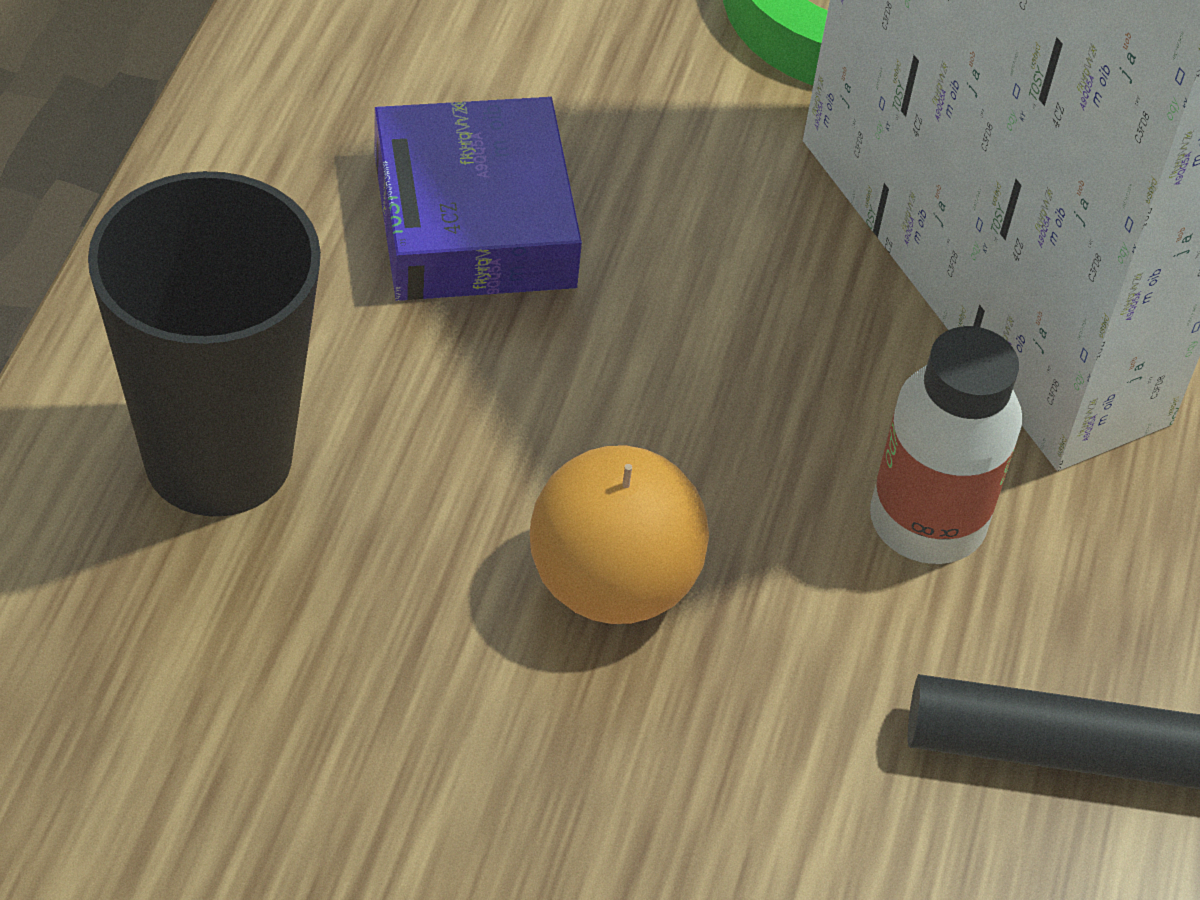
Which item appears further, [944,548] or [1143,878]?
[944,548]

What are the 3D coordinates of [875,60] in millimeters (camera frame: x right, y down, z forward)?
(103, -146, 982)

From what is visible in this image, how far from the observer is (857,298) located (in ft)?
3.311

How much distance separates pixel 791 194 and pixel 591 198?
0.080 metres

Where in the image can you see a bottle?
[949,448]

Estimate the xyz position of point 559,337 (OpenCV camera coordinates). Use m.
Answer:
(-0.015, -0.042, 0.986)

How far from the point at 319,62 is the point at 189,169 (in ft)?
0.257

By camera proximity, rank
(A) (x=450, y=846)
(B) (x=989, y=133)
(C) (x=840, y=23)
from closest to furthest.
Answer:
(A) (x=450, y=846) < (B) (x=989, y=133) < (C) (x=840, y=23)

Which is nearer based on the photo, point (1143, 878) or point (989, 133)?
point (1143, 878)

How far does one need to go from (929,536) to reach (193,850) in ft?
0.908

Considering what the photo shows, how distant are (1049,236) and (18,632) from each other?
0.380 metres

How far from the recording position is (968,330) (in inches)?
34.89

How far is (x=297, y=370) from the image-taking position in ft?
2.884

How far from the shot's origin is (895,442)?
2.967 feet

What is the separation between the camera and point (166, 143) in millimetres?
1032

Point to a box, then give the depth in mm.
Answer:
(476,198), 989 mm

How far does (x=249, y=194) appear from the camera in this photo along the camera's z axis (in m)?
0.878

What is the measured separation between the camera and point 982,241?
3.136 feet

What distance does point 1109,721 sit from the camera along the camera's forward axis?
869 millimetres
